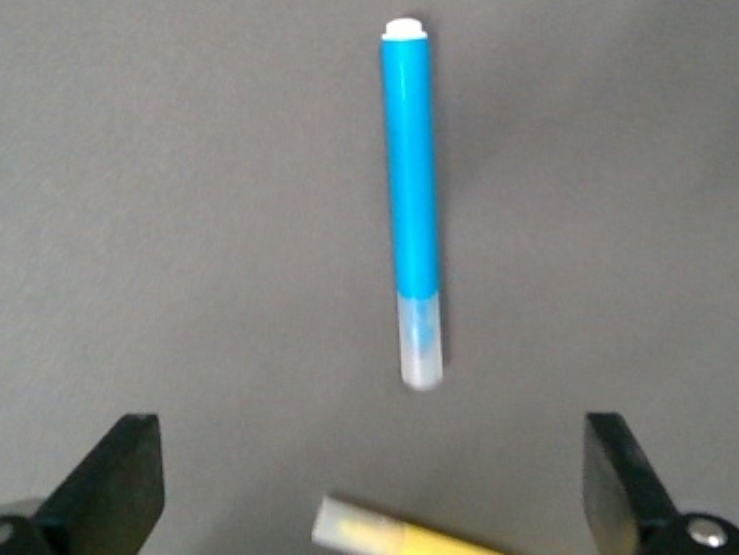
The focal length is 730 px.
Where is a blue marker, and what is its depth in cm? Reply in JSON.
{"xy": [404, 42], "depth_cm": 23.7}
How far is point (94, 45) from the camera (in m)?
0.246
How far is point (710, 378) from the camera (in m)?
0.282
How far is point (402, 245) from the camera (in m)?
0.256
